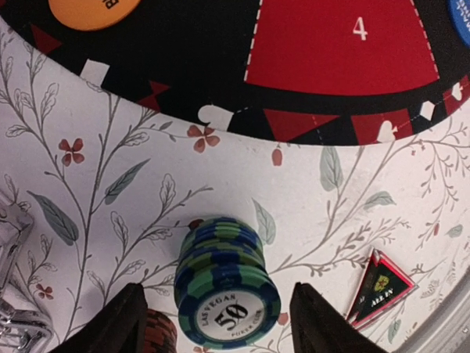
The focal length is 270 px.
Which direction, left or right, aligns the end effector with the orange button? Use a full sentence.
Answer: The lateral correction needed for the orange button is to the left.
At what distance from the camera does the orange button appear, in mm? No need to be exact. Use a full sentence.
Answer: Relative to the camera, the orange button sits at a depth of 96 mm.
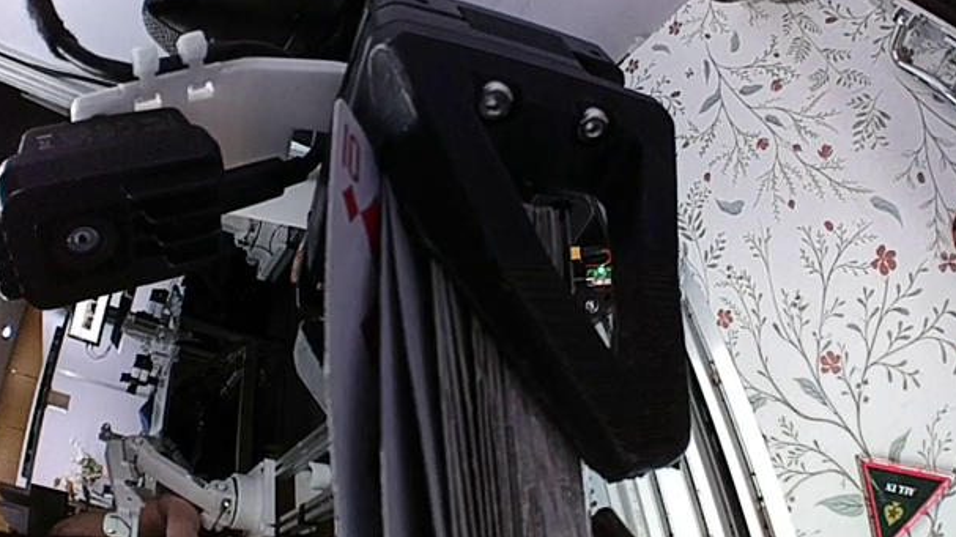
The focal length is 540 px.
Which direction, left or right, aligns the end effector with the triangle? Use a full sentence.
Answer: The lateral correction needed for the triangle is to the right.
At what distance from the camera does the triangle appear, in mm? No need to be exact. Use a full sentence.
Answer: Relative to the camera, the triangle sits at a depth of 228 mm.
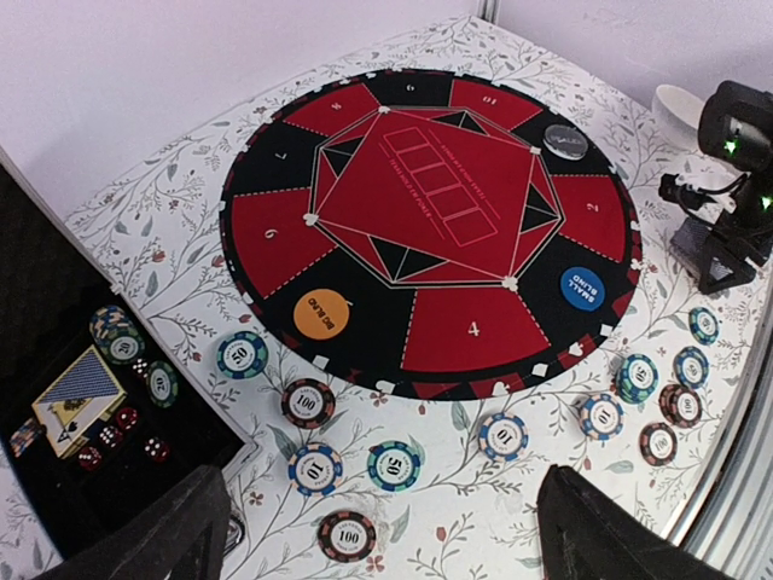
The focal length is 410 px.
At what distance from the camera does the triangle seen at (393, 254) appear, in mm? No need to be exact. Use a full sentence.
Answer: Relative to the camera, the triangle seen at (393, 254) sits at a depth of 391 mm.
